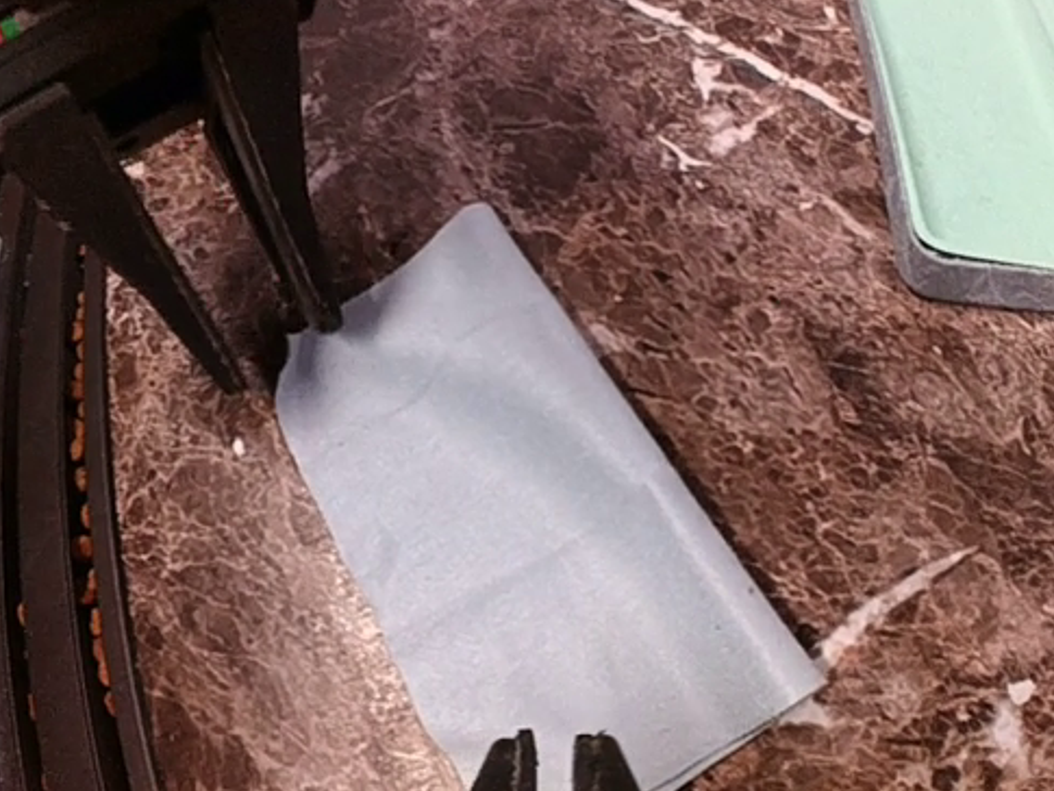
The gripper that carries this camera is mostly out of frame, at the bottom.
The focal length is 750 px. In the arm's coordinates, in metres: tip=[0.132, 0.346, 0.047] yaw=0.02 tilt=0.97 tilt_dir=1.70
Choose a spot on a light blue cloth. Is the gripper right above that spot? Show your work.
Light blue cloth: at (544, 572)
Spot straight below the gripper: (588, 767)
Offset right in the image ≈ -0.008 m
Offset up in the image ≈ 0.039 m
Image right, in the arm's axes = (cos(yaw), sin(yaw)) = (cos(0.02), sin(0.02)) = (1.000, 0.020)
Image up, in the arm's axes = (-sin(yaw), cos(yaw)) = (-0.020, 1.000)
Move = offset right × image right + offset up × image up = -0.008 × (1.000, 0.020) + 0.039 × (-0.020, 1.000) = (-0.009, 0.039) m
Goal = tip + move = (0.132, 0.346) + (-0.009, 0.039) = (0.123, 0.385) m
Length of the move = √((-0.009)² + 0.039²) = 0.040 m
Lined up (within 0.02 m)? 0.040 ≥ 0.02, so no
